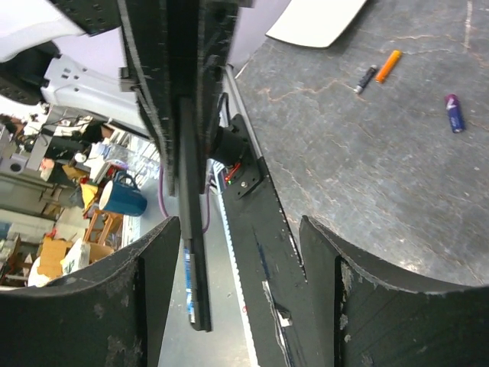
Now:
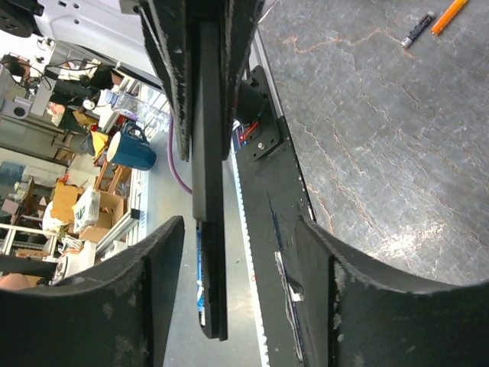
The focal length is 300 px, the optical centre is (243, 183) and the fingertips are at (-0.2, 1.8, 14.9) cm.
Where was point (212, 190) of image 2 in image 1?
[195, 212]
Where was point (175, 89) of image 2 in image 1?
[164, 144]
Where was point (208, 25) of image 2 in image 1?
[185, 100]
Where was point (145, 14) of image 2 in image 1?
[141, 93]
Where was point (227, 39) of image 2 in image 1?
[198, 108]
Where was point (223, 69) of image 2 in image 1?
[197, 129]
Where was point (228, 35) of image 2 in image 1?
[198, 106]
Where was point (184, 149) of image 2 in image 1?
[172, 187]
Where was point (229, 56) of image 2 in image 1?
[201, 119]
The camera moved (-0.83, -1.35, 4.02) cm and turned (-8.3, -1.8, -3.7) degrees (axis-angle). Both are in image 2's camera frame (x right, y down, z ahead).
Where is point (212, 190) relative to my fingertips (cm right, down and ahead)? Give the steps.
Same point in image 1: (195, 212)
Lens distortion: small
Without the rotation = (195, 212) rotated by (8.3, 1.8, 3.7) degrees = (204, 166)
Parallax in y = 166 − 190 = -24 px
Pixels from centre = 166 − 183 = -17 px
Depth = (focal length × move down − pixels from centre × move ahead) / parallax = (300 × (-1.35) − (-17) × 4.02) / (-24) = (-405 − (-68.34)) / (-24) = -336.66 / (-24) = 14.0 cm
Right of the camera = (x − centre x) × depth / focal length = (212 − 243) × 14.0 / 300 = -1.4 cm
Down from the camera = (y − centre y) × depth / focal length = (190 − 183) × 14.0 / 300 = 0.3 cm
Offset = (right, down, depth) − fingertips = (-1.4, 0.3, 14.0) − (-0.2, 1.8, 14.9) = (-1.2, -1.5, -0.9) cm
Is that point where the fingertips would close? maybe
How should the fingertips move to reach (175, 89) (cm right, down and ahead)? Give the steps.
Same point in image 1: (164, 144)
Lens distortion: small
Without the rotation = (164, 144) rotated by (8.3, 1.8, 3.7) degrees = (176, 94)
Parallax in y = 94 − 89 = 5 px, too small to triangulate
Depth ≈ 13.5 cm
Right of the camera = (x − centre x) × depth / focal length = (175 − 243) × 13.5 / 300 = -3.1 cm
Down from the camera = (y − centre y) × depth / focal length = (89 − 183) × 13.5 / 300 = -4.2 cm
Offset = (right, down, depth) − fingertips = (-3.1, -4.2, 13.5) − (-0.2, 1.8, 14.9) = (-2.9, -6.0, -1.4) cm
Is that point where the fingertips would close? no
